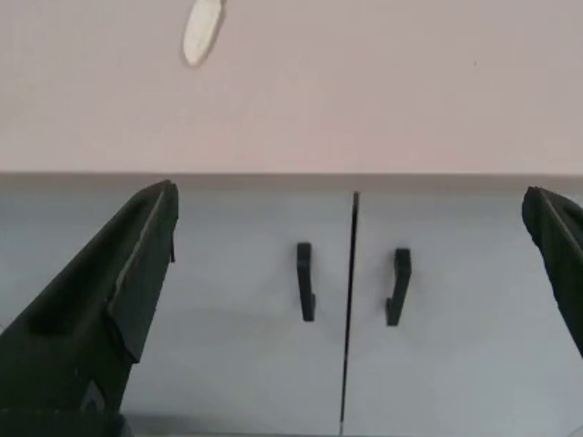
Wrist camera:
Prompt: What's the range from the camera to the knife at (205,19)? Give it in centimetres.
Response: about 42.7 cm

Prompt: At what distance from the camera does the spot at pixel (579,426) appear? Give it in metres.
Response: about 0.677 m

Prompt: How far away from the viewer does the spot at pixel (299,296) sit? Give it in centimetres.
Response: about 44.1 cm

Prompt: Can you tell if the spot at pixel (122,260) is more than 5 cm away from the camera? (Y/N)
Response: Y

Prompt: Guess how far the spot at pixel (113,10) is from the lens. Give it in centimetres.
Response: about 46.0 cm

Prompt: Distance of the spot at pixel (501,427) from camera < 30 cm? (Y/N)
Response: N

